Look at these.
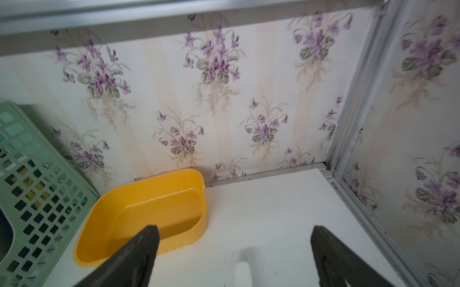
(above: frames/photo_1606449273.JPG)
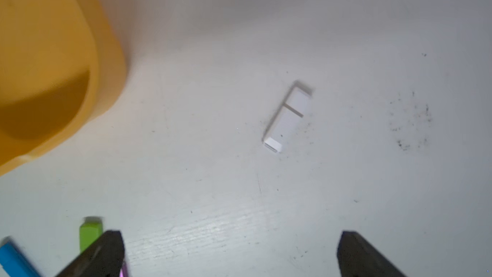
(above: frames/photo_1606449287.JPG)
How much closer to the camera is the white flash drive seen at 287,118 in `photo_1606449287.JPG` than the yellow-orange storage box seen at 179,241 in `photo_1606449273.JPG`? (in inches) 4.2
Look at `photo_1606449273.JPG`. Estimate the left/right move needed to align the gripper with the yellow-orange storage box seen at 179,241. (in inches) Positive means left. +4.0
